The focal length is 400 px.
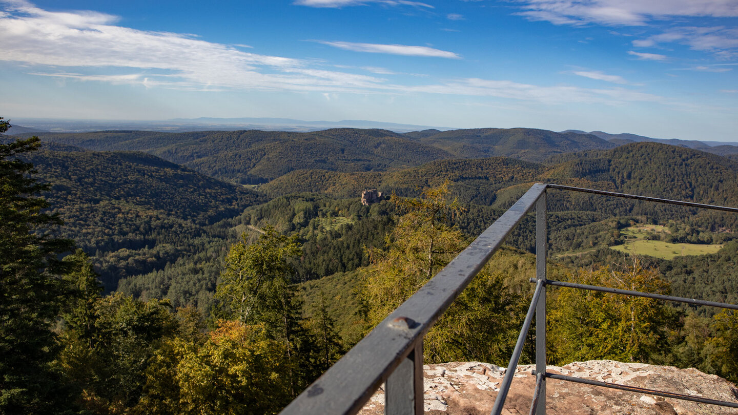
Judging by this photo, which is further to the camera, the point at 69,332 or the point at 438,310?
the point at 69,332

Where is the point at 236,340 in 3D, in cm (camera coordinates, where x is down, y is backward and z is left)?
(459, -1364, 457)

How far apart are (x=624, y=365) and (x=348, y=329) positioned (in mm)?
35077

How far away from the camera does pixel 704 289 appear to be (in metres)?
65.5

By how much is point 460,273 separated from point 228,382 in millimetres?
12691

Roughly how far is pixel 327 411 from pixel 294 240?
1648 cm

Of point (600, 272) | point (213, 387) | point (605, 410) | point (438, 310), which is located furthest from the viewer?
point (600, 272)

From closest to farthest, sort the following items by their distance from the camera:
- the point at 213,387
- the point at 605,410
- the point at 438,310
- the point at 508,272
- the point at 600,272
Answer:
1. the point at 438,310
2. the point at 605,410
3. the point at 213,387
4. the point at 600,272
5. the point at 508,272

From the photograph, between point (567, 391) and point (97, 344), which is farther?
point (97, 344)

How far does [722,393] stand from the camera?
12.3ft

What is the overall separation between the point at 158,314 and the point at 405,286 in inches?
750

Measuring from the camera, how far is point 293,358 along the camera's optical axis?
1717 cm

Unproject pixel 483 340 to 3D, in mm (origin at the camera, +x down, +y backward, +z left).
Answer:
(4163, -12430, -3585)

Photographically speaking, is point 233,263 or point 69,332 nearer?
point 233,263

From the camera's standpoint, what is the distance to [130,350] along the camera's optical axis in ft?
65.1

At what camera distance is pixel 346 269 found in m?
77.8

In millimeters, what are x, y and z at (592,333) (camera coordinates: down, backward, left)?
(6701, -21062, -11866)

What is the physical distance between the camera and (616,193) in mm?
2281

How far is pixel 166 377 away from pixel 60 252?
5611 mm

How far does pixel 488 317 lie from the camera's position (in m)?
12.3

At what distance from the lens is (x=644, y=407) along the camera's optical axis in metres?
3.32

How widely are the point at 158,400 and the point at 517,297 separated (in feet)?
62.3

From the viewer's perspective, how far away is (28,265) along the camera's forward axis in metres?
11.9
